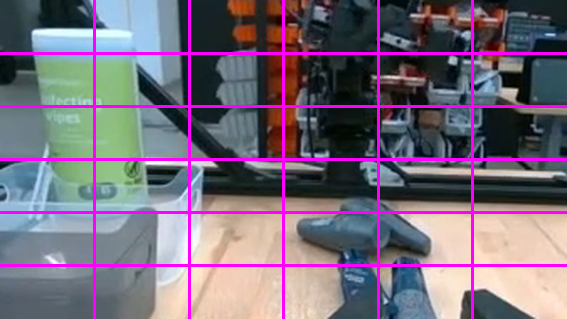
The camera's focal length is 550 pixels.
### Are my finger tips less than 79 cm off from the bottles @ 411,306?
Yes

